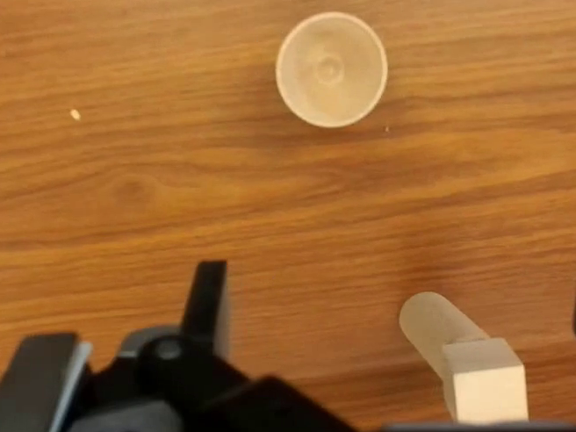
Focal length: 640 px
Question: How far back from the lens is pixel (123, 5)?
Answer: 34.6 cm

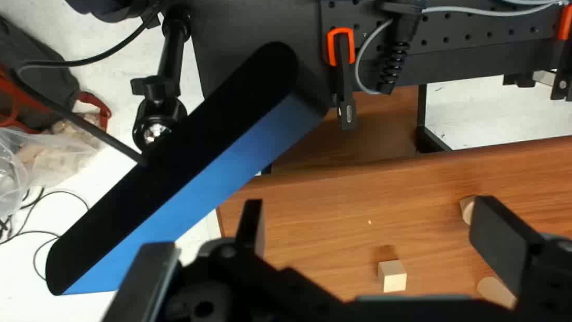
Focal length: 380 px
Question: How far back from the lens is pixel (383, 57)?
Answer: 43.2 cm

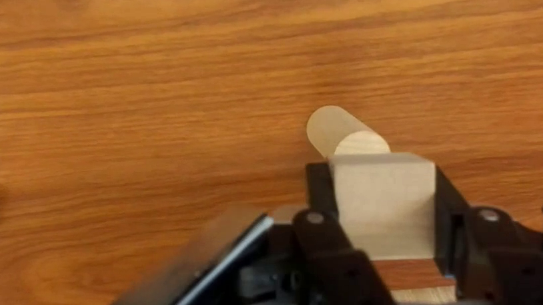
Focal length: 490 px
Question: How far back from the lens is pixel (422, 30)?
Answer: 31.4 cm

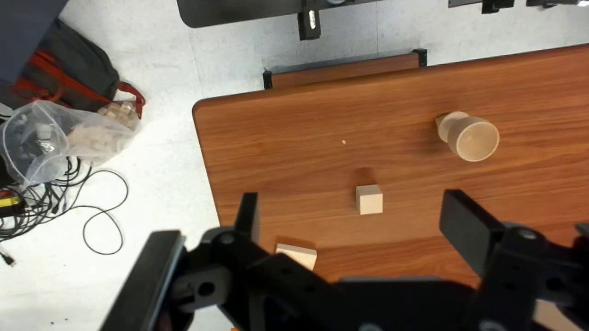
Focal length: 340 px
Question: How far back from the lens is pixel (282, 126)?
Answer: 44.9 cm

